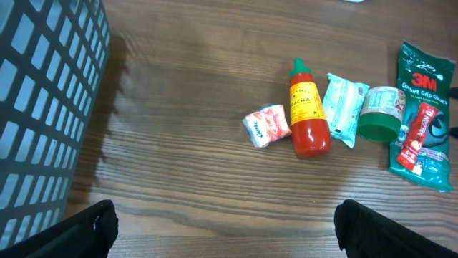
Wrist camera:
If a banner gradually covered the image from the top down, which of the bottle seen at (309, 122) or the green pack would be hidden first?
Options: the bottle | the green pack
the green pack
To push the bottle seen at (309, 122) off the nearer of the photo's left and right edges, which side of it do I poke, left or right?
Options: left | right
left
Reading the image from its top edge downward, does the green pack come after the bottle seen at (309, 122)?
Options: yes | no
no
Splitting the image with a vertical line between the bottle seen at (309, 122) and the green pack, is the bottle seen at (309, 122) in the left or right part?
Options: left | right
left
After the green pack and the package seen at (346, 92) trade places, the package ends up on which side of where it started in the image, left or right?
Options: left | right
right
